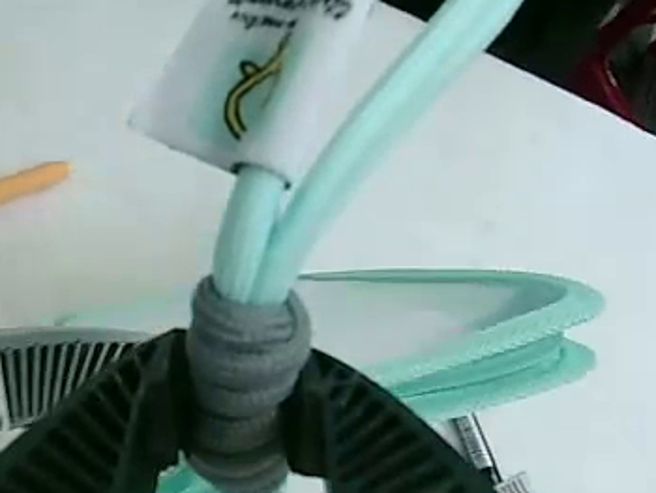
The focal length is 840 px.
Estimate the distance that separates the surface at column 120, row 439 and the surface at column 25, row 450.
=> 1.2 cm or so.
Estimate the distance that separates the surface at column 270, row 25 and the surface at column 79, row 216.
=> 32.0 cm or so.
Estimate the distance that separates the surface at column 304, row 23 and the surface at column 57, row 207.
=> 32.9 cm or so.
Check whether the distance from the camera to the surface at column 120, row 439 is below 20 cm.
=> yep
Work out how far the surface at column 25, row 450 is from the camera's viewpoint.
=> I'd estimate 10.1 cm.
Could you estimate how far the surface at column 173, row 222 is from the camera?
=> Roughly 43.7 cm from the viewpoint.
